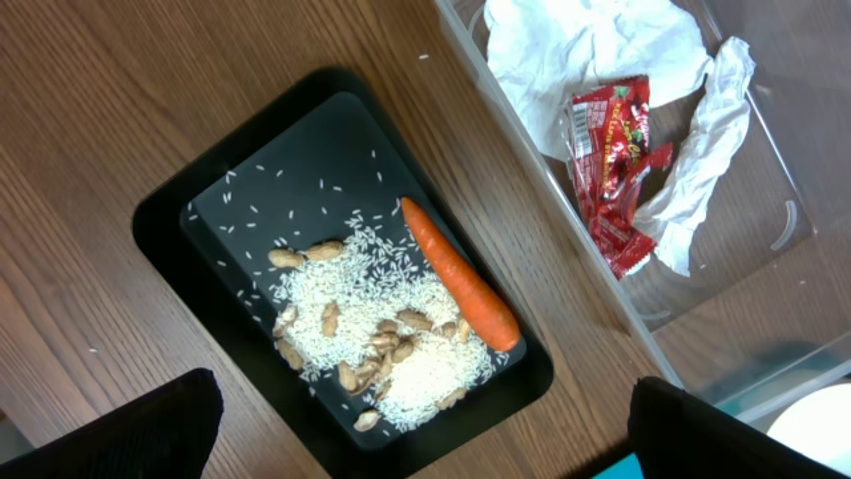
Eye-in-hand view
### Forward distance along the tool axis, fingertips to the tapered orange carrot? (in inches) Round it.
8

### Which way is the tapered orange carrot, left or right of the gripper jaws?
right

